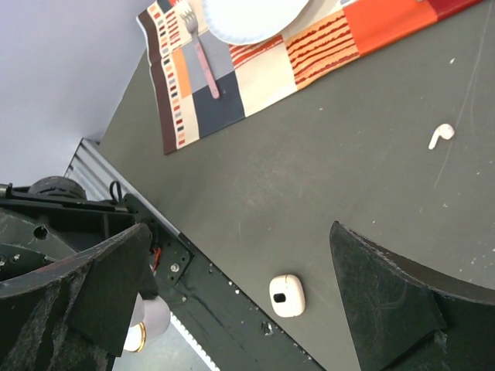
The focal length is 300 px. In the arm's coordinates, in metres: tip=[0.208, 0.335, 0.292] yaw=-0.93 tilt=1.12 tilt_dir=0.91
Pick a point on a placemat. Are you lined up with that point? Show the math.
Placemat: at (334, 32)
Where the gripper would land if it went straight down: (345, 238)
Error right in the picture ≈ 0.005 m, after correcting for the viewing angle (in raw pixels, the point is left of the landing spot)
Error up in the picture ≈ 0.282 m
Picture right, in the arm's axes = (cos(yaw), sin(yaw)) = (cos(-0.93), sin(-0.93)) = (0.598, -0.802)
Picture up, in the arm's axes = (-sin(yaw), cos(yaw)) = (0.802, 0.598)
Move = error right × picture right + error up × picture up = 0.005 × (0.598, -0.802) + 0.282 × (0.802, 0.598) = (0.229, 0.165) m
New position = tip + move = (0.208, 0.335) + (0.229, 0.165) = (0.437, 0.500) m
Distance to move = √(0.229² + 0.165²) = 0.282 m
Lined up (within 0.02 m)? 0.282 ≥ 0.02, so no
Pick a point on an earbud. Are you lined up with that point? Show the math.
Earbud: at (445, 131)
Where the gripper would land if it went straight down: (345, 238)
Error right in the picture ≈ 0.121 m
Error up in the picture ≈ 0.118 m
Picture right, in the arm's axes = (cos(yaw), sin(yaw)) = (cos(-0.93), sin(-0.93)) = (0.598, -0.802)
Picture up, in the arm's axes = (-sin(yaw), cos(yaw)) = (0.802, 0.598)
Move = error right × picture right + error up × picture up = 0.121 × (0.598, -0.802) + 0.118 × (0.802, 0.598) = (0.167, -0.026) m
New position = tip + move = (0.208, 0.335) + (0.167, -0.026) = (0.375, 0.309) m
Distance to move = √(0.167² + (-0.026)²) = 0.169 m
Lined up (within 0.02 m)? 0.169 ≥ 0.02, so no
